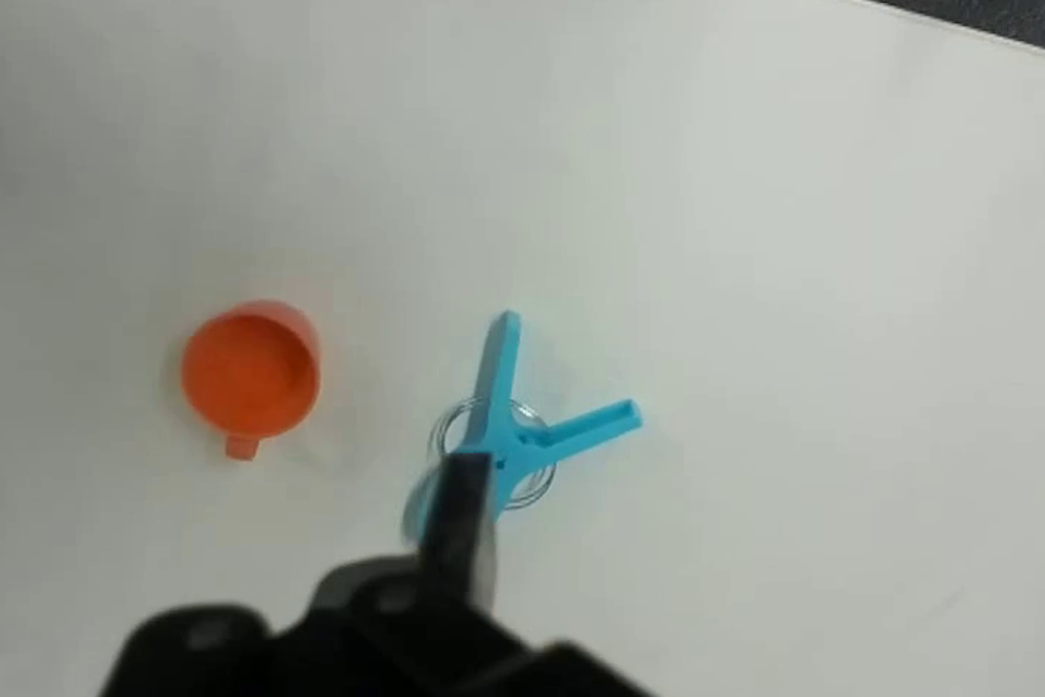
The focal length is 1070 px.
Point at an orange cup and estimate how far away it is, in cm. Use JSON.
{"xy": [255, 376], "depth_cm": 46.0}
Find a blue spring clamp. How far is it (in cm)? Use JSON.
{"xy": [515, 447], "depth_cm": 49.7}
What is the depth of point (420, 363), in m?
0.499
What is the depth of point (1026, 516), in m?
0.546
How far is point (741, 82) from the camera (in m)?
0.465
